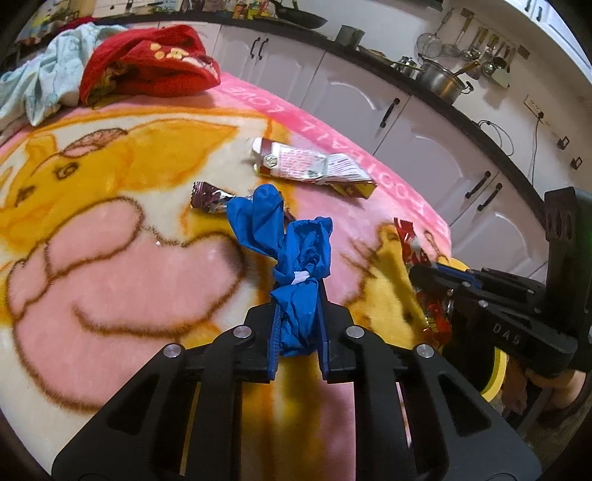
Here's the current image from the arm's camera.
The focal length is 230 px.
Which is further off, the spot at (144,224) or the spot at (265,119)? Reply in plain English.
The spot at (265,119) is further.
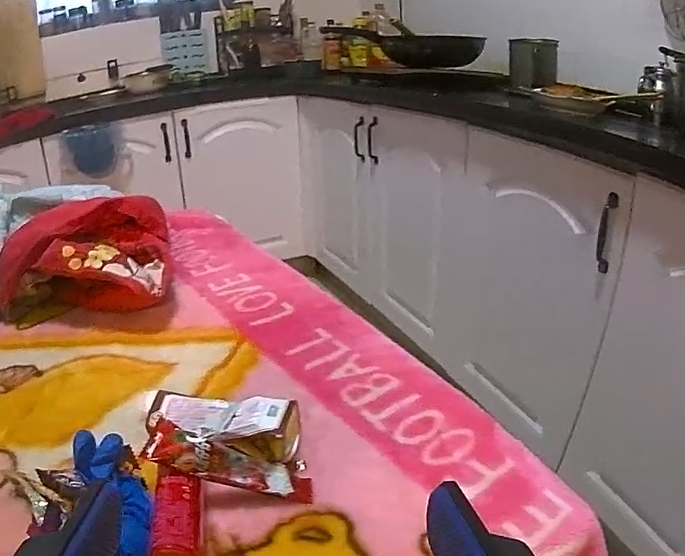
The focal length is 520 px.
Which is further off, the spot at (596,112) or the spot at (155,548)? Reply in plain English.
The spot at (596,112) is further.
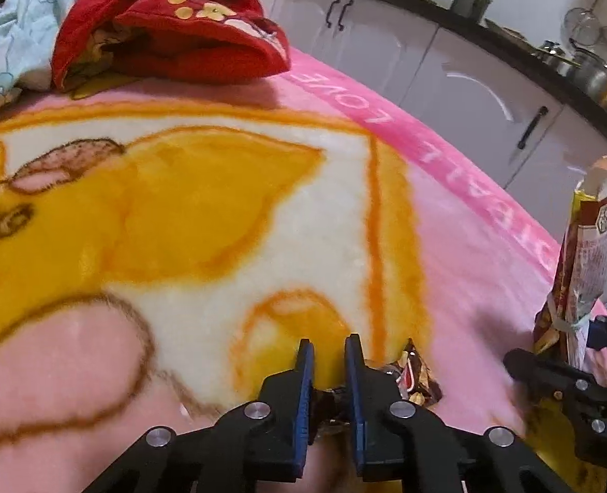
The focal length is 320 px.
Which is further off, the spot at (341,76) or the spot at (434,66)? Reply in plain English.
The spot at (434,66) is further.
